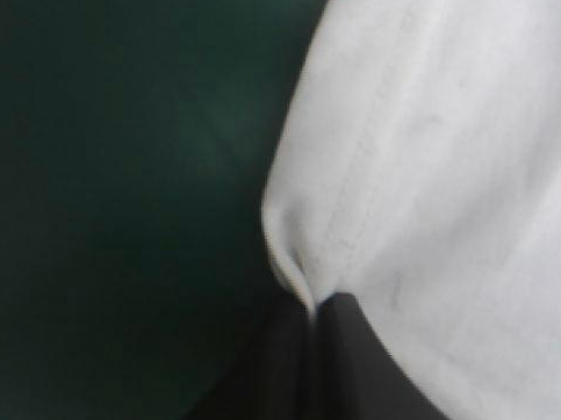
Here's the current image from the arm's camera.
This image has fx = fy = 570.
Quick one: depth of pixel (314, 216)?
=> In this image, the depth of pixel (314, 216) is roughly 11.2 centimetres.
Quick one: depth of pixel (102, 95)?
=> In this image, the depth of pixel (102, 95) is roughly 10.7 centimetres.
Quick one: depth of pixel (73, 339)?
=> In this image, the depth of pixel (73, 339) is roughly 12.4 centimetres.
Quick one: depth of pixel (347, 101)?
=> In this image, the depth of pixel (347, 101) is roughly 10.6 centimetres.
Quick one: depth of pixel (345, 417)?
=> In this image, the depth of pixel (345, 417) is roughly 7.7 centimetres.
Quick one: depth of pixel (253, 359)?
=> In this image, the depth of pixel (253, 359) is roughly 9.3 centimetres.
